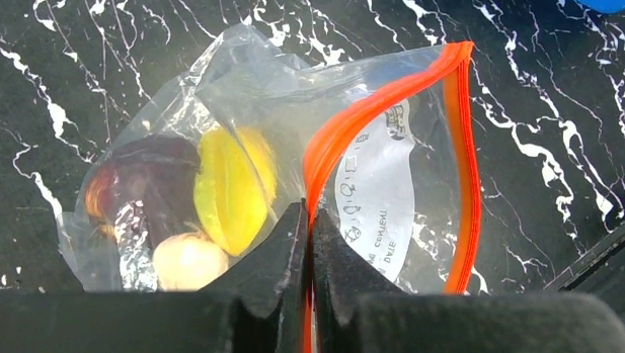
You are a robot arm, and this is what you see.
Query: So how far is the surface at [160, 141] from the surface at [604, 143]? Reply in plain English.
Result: Around 40.7 cm.
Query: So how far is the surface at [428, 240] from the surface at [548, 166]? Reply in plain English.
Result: Around 13.8 cm.
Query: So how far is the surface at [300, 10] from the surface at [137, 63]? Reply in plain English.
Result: Around 14.7 cm.
